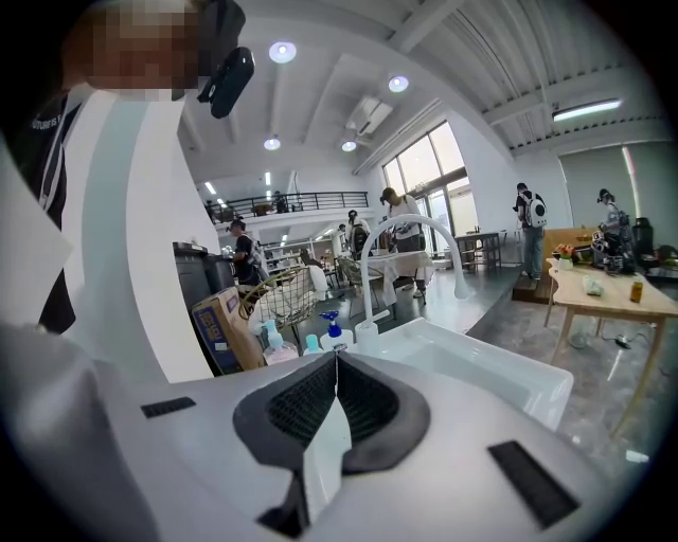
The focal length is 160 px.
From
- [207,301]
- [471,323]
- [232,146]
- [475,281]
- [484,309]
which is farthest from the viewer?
[232,146]

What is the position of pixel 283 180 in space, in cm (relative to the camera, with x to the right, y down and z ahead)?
(-198.9, -335.6, 510.6)

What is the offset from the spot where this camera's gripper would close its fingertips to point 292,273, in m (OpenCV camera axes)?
(-0.230, -0.053, 0.701)

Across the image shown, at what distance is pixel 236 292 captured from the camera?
1.137 meters

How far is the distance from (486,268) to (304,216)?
219.09 inches

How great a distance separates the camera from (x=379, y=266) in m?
1.454

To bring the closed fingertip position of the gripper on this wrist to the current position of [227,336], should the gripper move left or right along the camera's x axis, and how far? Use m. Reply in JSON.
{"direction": "left", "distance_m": 0.549}

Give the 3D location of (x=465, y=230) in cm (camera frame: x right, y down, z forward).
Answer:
(356.5, -122.2, 372.3)

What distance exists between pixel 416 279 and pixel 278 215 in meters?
4.980

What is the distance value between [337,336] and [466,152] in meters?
5.165

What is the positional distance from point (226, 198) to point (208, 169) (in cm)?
121.0

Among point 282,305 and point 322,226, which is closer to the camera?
point 282,305

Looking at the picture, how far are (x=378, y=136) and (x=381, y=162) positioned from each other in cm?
102.7

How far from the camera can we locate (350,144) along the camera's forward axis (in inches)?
181.63

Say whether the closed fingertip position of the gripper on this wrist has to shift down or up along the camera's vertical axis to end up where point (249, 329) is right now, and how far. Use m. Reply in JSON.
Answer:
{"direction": "down", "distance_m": 0.238}

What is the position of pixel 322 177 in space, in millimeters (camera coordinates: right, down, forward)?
(-609, -3640, 5479)

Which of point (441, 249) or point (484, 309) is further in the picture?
point (441, 249)

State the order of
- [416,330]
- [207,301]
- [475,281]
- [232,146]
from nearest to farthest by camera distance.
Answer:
[416,330]
[207,301]
[475,281]
[232,146]

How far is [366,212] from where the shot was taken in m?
6.140

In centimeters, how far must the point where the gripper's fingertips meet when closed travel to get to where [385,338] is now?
40.0

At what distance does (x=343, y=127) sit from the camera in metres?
4.490

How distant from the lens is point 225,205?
15.117 ft

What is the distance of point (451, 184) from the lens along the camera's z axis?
372.5 centimetres

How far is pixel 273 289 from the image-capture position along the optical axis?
84.8 centimetres

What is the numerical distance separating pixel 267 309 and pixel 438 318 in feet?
5.055

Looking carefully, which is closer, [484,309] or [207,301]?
[207,301]

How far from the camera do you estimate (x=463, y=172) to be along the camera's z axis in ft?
10.635
